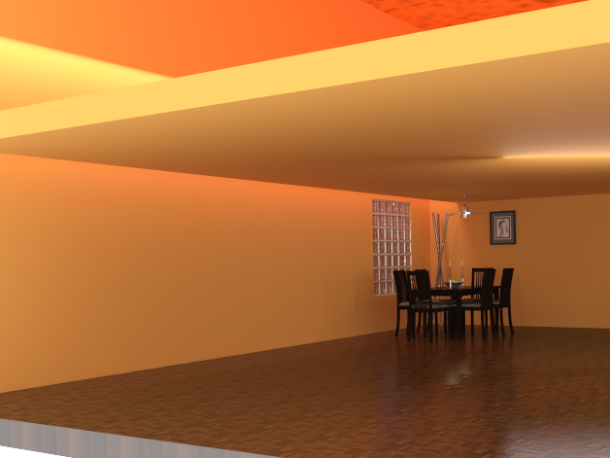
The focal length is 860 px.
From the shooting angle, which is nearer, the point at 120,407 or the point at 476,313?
the point at 120,407

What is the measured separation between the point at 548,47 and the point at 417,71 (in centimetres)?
56

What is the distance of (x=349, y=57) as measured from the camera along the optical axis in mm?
3876

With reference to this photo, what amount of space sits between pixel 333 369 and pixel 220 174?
1.98 meters

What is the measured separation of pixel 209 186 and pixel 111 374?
7.03 feet

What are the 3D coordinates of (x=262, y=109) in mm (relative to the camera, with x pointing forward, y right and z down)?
(4476, -219, -615)

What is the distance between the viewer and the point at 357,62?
152 inches

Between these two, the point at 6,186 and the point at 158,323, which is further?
the point at 158,323

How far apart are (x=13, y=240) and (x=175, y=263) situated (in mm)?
1798

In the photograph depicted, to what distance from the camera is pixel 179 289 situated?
7.97 m

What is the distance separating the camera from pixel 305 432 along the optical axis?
4633 mm

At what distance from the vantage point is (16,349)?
21.2ft

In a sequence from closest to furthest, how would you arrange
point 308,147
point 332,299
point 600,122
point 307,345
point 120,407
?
point 600,122, point 120,407, point 308,147, point 307,345, point 332,299

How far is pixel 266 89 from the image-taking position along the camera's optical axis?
413cm

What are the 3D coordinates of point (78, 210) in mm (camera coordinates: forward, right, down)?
(7017, -1850, -149)

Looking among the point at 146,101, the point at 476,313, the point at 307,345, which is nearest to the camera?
the point at 146,101

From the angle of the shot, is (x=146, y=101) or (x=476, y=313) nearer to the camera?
(x=146, y=101)

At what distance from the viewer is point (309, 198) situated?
9.85m

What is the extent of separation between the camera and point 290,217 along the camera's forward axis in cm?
953

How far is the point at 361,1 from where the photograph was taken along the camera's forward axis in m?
11.0

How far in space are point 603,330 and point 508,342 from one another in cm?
204

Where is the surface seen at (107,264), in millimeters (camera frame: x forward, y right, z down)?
(7253, -1671, 304)

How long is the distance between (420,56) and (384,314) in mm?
7764
